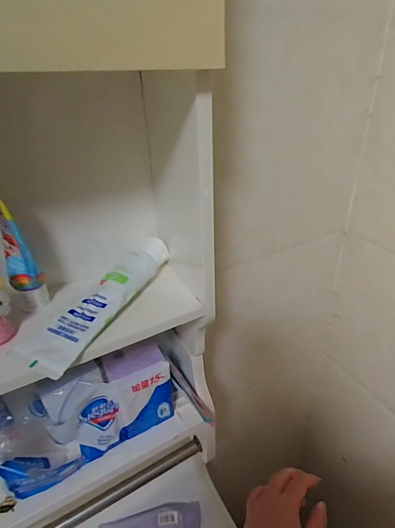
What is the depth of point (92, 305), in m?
0.303
